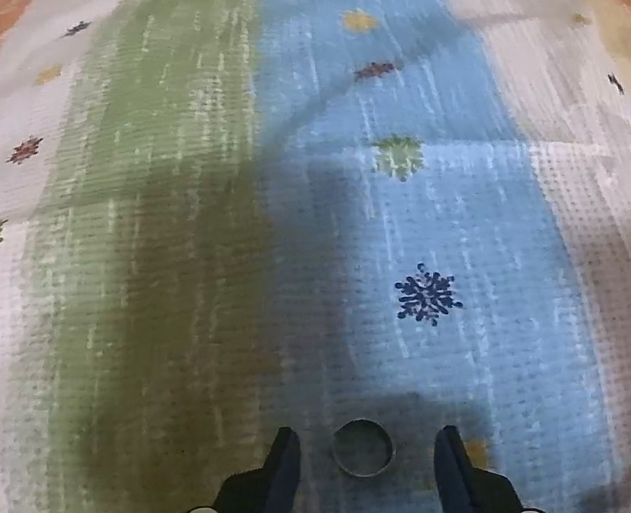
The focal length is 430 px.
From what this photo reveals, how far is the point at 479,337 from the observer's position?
13.6 cm

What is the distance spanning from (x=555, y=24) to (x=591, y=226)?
16.2cm

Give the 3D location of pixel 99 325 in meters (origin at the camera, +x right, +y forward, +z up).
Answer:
(-0.080, 0.144, -0.022)

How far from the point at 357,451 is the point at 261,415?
3.2 cm

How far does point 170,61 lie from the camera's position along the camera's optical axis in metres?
0.21

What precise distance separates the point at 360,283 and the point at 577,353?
0.271 feet

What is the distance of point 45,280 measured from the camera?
15.3cm

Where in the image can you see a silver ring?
[362,448]

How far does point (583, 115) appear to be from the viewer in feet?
0.59

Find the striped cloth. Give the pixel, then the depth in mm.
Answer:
[192,238], 159 mm

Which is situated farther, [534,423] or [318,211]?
[318,211]

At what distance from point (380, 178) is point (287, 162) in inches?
1.49

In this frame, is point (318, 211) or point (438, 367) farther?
point (318, 211)

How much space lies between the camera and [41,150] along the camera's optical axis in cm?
18.9

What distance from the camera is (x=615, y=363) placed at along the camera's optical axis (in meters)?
0.13

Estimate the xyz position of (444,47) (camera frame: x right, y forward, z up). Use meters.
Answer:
(0.064, 0.203, 0.114)

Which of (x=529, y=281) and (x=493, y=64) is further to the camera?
(x=493, y=64)

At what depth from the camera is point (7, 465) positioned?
0.12 metres

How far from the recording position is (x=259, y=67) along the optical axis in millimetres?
202
